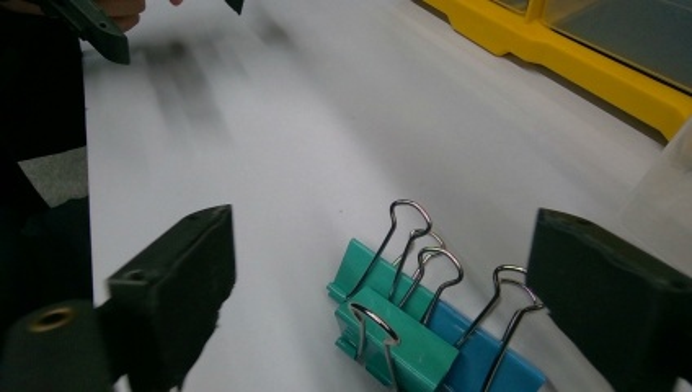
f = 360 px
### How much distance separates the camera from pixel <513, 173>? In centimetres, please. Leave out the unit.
18.6

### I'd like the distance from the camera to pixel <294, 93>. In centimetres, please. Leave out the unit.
25.7

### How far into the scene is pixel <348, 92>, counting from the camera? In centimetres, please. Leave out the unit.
24.9

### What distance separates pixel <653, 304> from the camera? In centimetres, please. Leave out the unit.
6.0

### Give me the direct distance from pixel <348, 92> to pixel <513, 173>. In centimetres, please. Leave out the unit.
12.3

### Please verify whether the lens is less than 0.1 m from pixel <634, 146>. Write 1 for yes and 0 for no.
0

